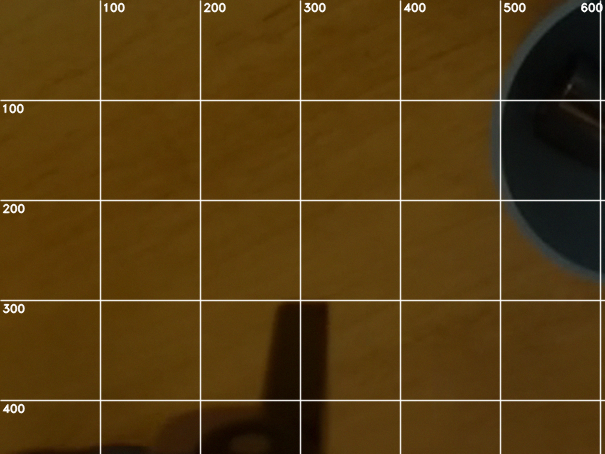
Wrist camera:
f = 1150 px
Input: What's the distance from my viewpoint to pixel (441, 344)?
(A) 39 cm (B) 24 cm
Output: A
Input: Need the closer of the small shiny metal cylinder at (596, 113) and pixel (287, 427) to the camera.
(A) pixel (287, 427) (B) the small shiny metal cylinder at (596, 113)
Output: A
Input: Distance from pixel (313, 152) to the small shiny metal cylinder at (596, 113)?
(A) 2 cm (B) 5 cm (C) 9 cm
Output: C
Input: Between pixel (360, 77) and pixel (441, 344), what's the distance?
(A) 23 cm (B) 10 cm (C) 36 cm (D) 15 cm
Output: B
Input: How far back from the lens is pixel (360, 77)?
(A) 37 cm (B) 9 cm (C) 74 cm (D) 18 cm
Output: A
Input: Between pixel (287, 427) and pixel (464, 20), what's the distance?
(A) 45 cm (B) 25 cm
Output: B
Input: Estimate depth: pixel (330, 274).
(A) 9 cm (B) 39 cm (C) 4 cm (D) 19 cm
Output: B
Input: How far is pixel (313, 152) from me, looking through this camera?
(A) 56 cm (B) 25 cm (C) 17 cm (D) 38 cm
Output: D
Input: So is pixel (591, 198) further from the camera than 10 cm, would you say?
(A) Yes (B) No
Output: A
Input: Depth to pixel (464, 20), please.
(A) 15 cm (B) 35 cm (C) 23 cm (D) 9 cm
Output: B
